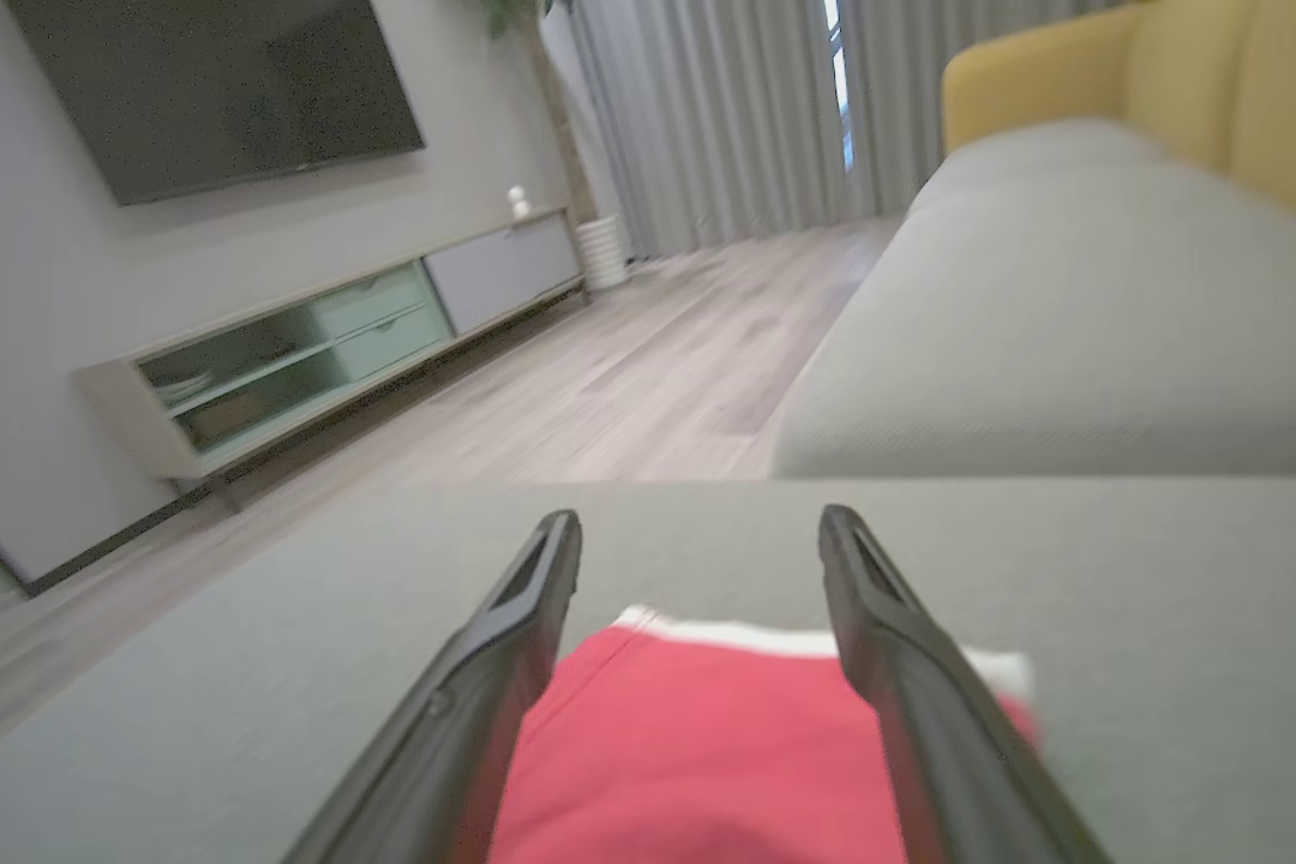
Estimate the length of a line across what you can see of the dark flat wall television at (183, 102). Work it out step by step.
Actual size ≈ 114.6 cm
Opposite edges: (60, 102), (408, 102)
Size in the image = 408 − 60 = 348 px
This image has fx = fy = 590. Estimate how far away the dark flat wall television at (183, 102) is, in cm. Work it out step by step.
Depth = focal length × actual size / size in the image = 590 × 114.6 / 348 = 194.3 cm
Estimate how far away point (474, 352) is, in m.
2.769
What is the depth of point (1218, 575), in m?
0.231
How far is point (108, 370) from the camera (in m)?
1.510
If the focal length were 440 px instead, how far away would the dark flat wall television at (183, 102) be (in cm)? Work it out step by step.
Depth = focal length × actual size / size in the image = 440 × 114.6 / 348 = 144.9 cm
